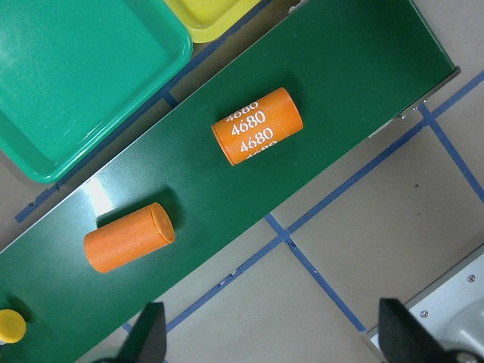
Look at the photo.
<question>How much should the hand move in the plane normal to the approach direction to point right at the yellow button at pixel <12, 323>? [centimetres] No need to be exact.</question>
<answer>27cm to the left / 12cm down</answer>
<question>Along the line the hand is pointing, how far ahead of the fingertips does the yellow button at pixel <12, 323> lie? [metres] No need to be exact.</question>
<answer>0.21m</answer>
